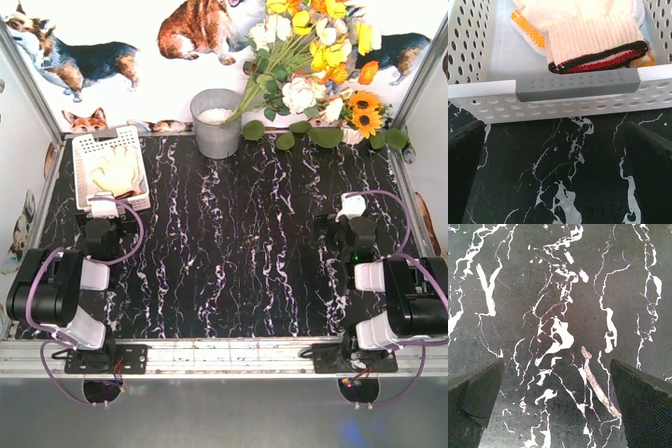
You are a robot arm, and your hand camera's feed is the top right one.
Q: whats the distance to the orange-patterned glove seen at column 525, row 28 from the gripper fingers
Report lengths in millimeters. No need to be exact.
A: 156
